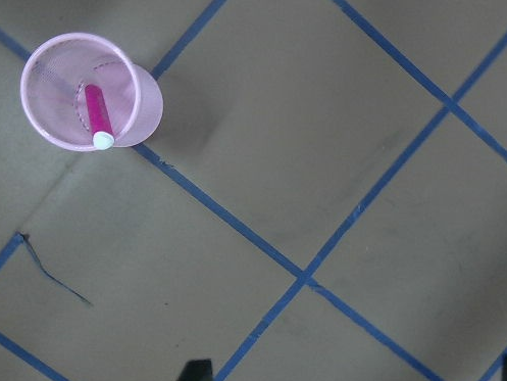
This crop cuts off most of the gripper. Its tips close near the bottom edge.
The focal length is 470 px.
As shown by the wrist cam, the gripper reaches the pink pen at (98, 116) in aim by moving up.
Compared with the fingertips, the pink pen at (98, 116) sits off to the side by 0.189 metres left.
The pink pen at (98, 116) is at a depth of 0.378 metres.
